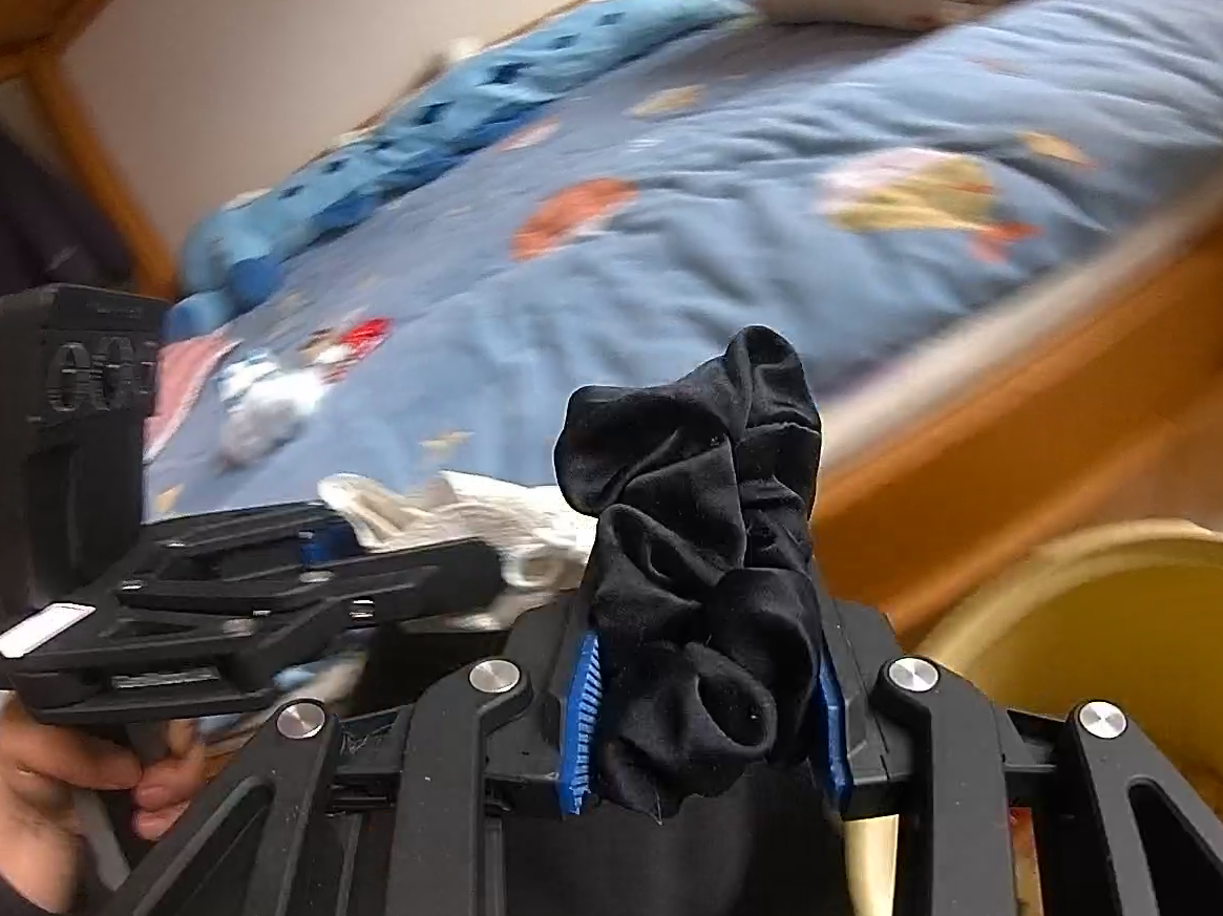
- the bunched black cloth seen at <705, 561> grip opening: 0.036 m
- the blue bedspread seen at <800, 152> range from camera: 0.482 m
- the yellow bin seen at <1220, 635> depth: 0.265 m
